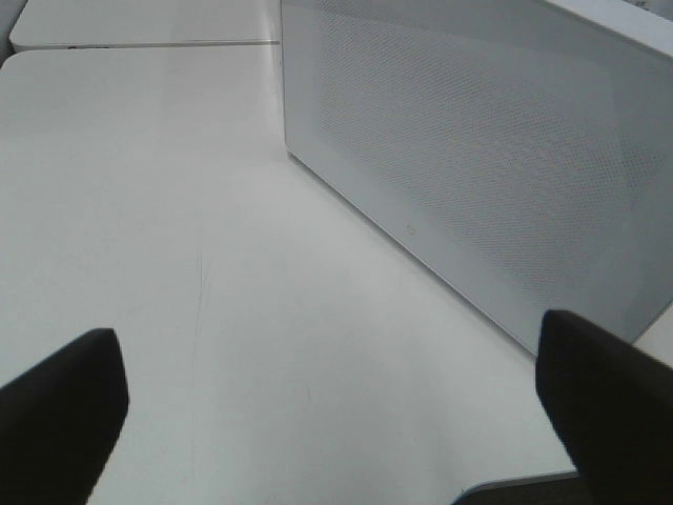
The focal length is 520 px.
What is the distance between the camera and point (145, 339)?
16.0 inches
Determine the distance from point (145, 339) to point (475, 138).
11.3 inches
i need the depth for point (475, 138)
13.2 inches
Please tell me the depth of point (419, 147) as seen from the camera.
15.1 inches
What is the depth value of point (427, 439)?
14.3 inches
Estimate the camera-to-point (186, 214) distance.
19.5 inches
